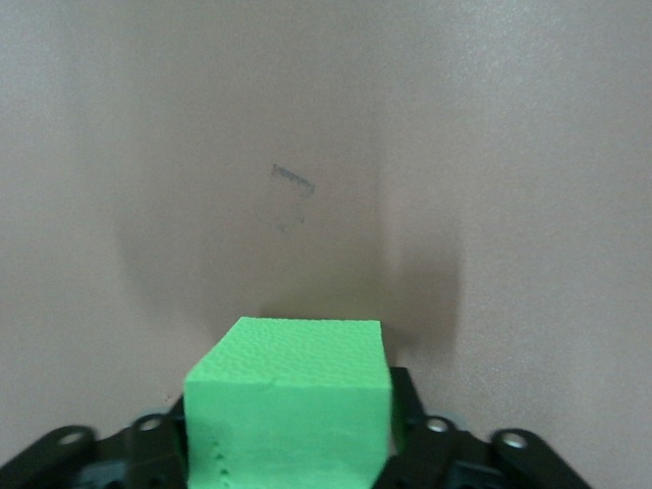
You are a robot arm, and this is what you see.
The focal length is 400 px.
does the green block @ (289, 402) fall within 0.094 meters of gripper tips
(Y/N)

Y

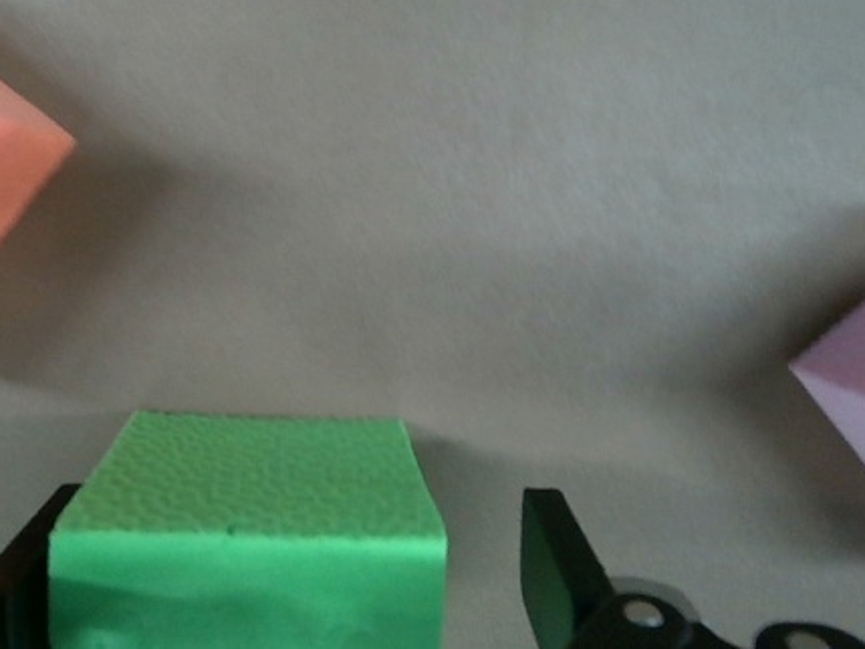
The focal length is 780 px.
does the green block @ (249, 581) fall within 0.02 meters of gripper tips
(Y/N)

N

